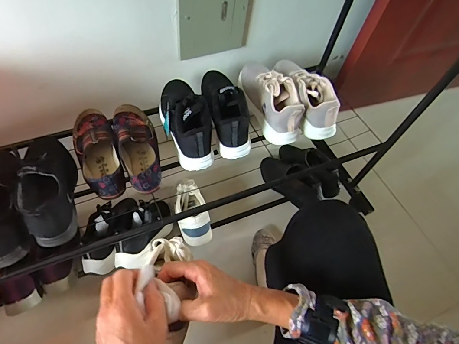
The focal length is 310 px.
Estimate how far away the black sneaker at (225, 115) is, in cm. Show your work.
Edges: (216, 70), (242, 157)
Physical size across the line of sight ≈ 20.7 cm
Apparent size = √((242 − 216)² + (157 − 70)²) = 91 px
Distance = focal length × physical size ÷ apparent size = 310 × 20.7 ÷ 91 = 70.5 cm
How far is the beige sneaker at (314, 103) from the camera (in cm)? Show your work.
Edges: (287, 60), (324, 139)
Physical size across the line of sight ≈ 21.4 cm
Apparent size = √((324 − 287)² + (139 − 60)²) = 87 px
Distance = focal length × physical size ÷ apparent size = 310 × 21.4 ÷ 87 = 76.3 cm
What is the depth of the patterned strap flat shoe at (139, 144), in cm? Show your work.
Edges: (127, 104), (149, 194)
Physical size across the line of sight ≈ 20.2 cm
Apparent size = √((149 − 127)² + (194 − 104)²) = 93 px
Distance = focal length × physical size ÷ apparent size = 310 × 20.2 ÷ 93 = 67.3 cm
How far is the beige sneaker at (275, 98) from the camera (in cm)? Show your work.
Edges: (251, 62), (290, 144)
Physical size across the line of sight ≈ 21.9 cm
Apparent size = √((290 − 251)² + (144 − 62)²) = 91 px
Distance = focal length × physical size ÷ apparent size = 310 × 21.9 ÷ 91 = 74.6 cm
